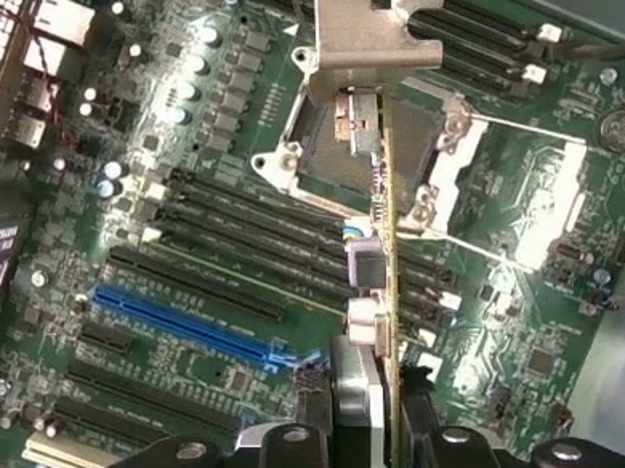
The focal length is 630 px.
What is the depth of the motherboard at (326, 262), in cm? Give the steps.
Physical size ≈ 29.3 cm
Endpoints: (30, 158), (585, 353)
Size in the image = √((585 − 30)² + (353 − 158)²) = 588 px
Distance = focal length × physical size / size in the image = 630 × 29.3 / 588 = 31.4 cm
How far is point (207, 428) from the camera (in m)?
0.32
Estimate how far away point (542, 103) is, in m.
0.31
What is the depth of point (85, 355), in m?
0.31
